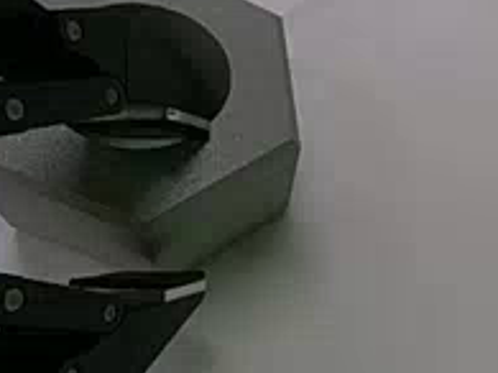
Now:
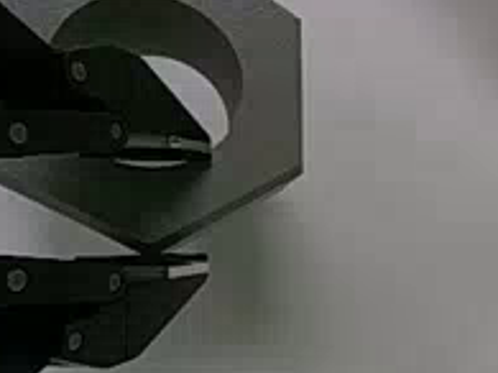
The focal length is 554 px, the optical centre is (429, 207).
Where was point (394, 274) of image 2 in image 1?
out of view
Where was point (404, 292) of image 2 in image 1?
out of view
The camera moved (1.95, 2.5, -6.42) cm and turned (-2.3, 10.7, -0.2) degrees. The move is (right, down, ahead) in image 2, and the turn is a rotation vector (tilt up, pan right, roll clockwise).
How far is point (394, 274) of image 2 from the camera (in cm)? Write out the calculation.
In image 1: out of view, so can't triangulate
Depth by eye ≈ 28.6 cm
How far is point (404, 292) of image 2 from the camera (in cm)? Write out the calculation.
In image 1: out of view, so can't triangulate
Depth by eye ≈ 28.4 cm
